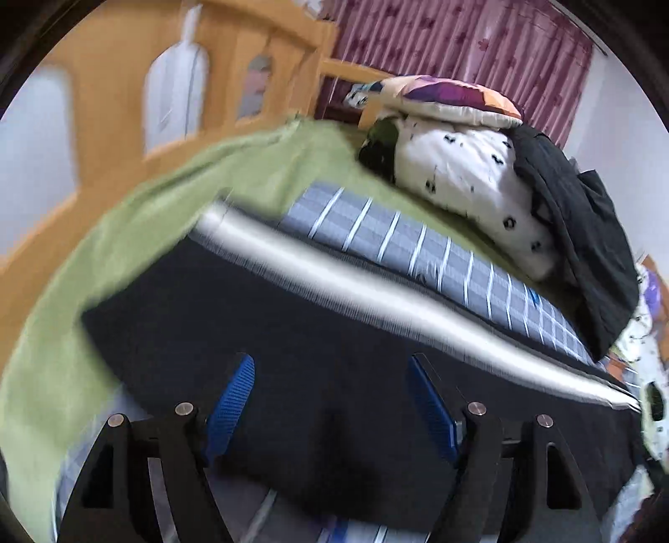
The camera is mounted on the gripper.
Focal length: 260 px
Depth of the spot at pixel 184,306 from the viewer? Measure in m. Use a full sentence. The camera sees the spot at pixel 184,306 at a depth of 0.185 meters.
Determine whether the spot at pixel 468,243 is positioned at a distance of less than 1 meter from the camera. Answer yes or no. yes
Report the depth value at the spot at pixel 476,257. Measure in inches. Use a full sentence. Seen from the camera, the spot at pixel 476,257 lies at a depth of 13.5 inches.
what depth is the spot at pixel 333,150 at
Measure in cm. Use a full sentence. From where the picture was taken, the spot at pixel 333,150 is about 58.0 centimeters away.
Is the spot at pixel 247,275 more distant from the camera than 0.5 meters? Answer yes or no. no
